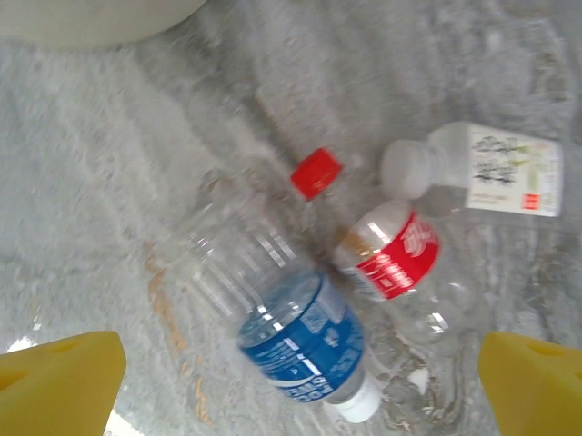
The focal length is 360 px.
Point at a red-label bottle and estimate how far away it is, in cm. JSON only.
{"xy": [396, 263], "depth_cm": 20.3}
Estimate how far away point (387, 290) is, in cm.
21.1
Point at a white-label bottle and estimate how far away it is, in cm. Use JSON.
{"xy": [491, 168], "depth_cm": 23.8}
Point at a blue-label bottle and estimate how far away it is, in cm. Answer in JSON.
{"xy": [300, 341], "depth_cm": 18.1}
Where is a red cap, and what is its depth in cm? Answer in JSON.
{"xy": [316, 173], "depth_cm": 20.4}
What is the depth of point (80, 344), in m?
0.081
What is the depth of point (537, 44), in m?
0.319
